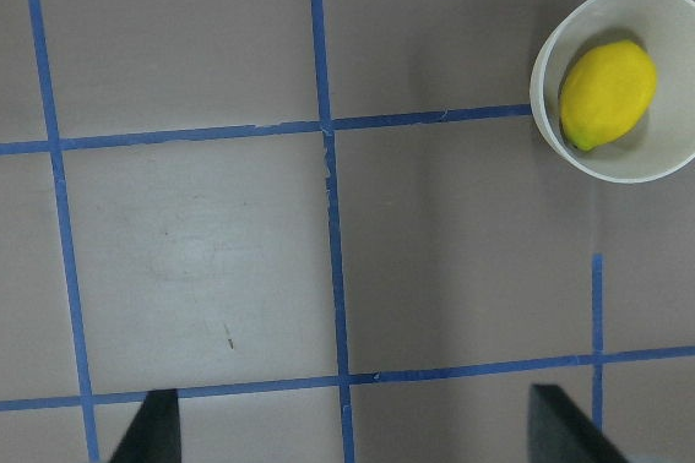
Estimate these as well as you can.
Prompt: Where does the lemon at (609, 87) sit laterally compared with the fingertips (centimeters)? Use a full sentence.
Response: The left/right displacement of the lemon at (609, 87) relative to the tool tip is 22.1 centimeters right.

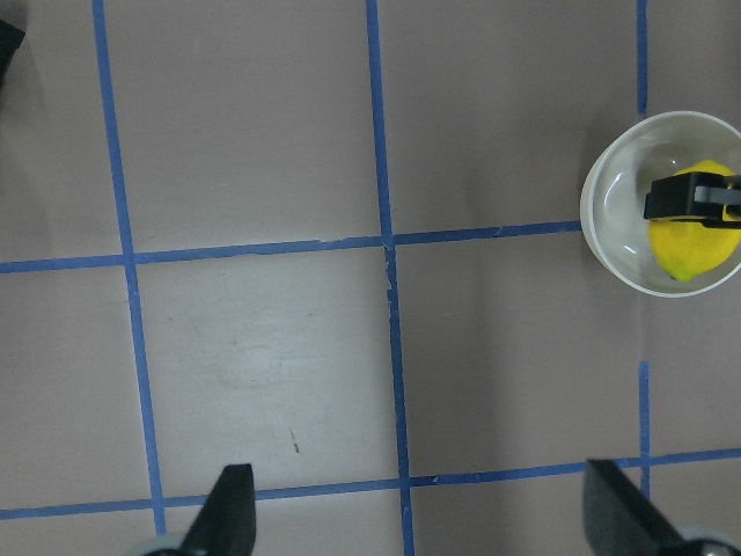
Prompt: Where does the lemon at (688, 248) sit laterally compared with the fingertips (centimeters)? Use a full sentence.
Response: The left/right displacement of the lemon at (688, 248) relative to the tool tip is 24.0 centimeters right.

